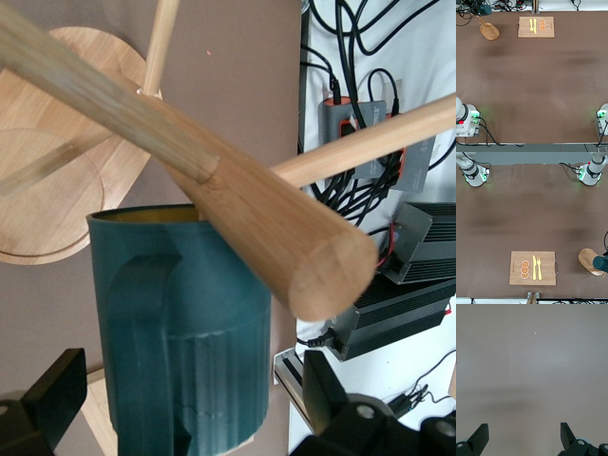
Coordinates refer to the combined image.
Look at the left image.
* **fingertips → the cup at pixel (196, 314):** 49 millimeters
